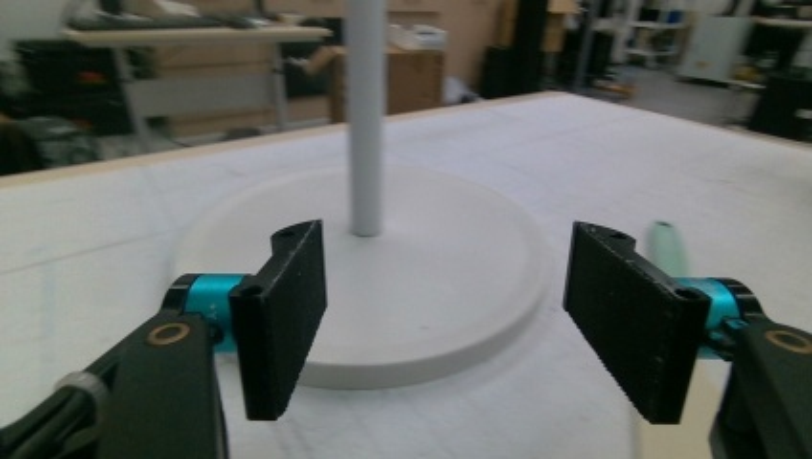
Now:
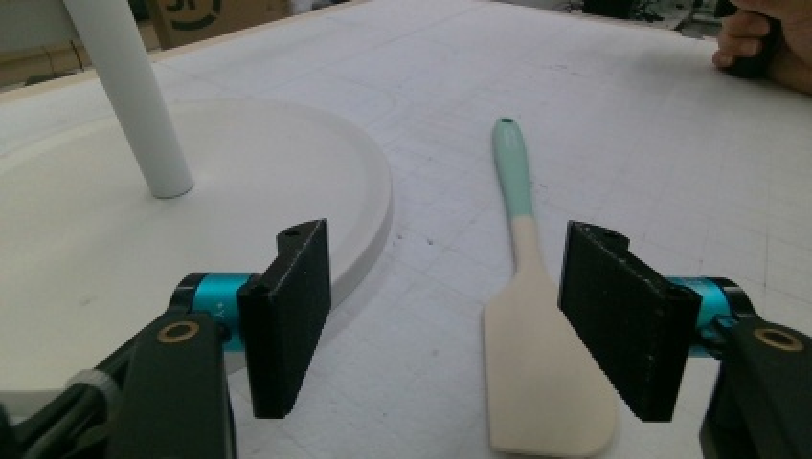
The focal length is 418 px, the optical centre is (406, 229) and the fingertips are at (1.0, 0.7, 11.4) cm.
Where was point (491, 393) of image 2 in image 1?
out of view
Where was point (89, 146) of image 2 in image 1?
[306, 186]
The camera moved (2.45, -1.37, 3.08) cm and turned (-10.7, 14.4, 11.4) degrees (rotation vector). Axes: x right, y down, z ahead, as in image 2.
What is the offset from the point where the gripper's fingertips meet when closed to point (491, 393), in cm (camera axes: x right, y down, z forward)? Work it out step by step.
Same point in image 1: out of view, so can't triangulate
Depth by eye ≈ 13.2 cm
Right of the camera = (x − centre x) × depth / focal length = (491 − 406) × 13.2 / 418 = 2.7 cm
Down from the camera = (y − centre y) × depth / focal length = (393 − 229) × 13.2 / 418 = 5.2 cm
From the fingertips = (right, down, depth) − fingertips = (2.7, 5.2, 13.2) − (1.0, 0.7, 11.4) = (1.7, 4.5, 1.8) cm
If I closed now, would that point be between the fingertips? no
